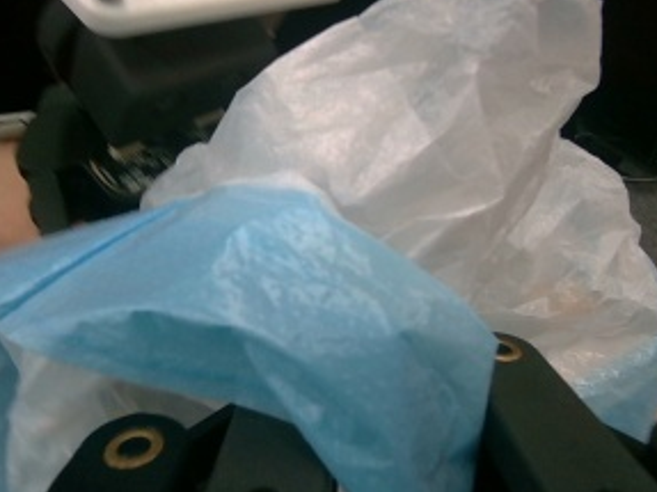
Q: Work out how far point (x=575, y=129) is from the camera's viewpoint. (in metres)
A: 1.571 metres
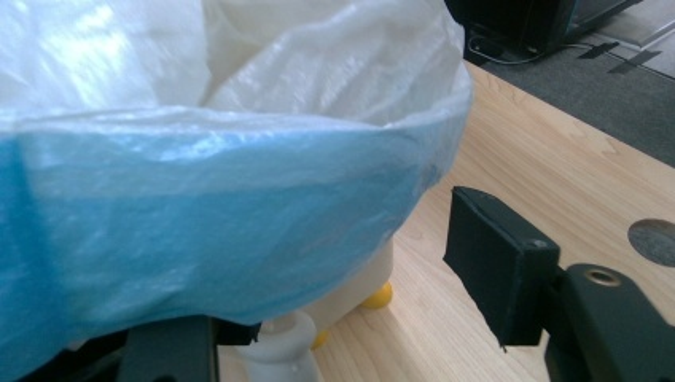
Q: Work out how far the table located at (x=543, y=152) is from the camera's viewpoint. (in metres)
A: 0.395 metres
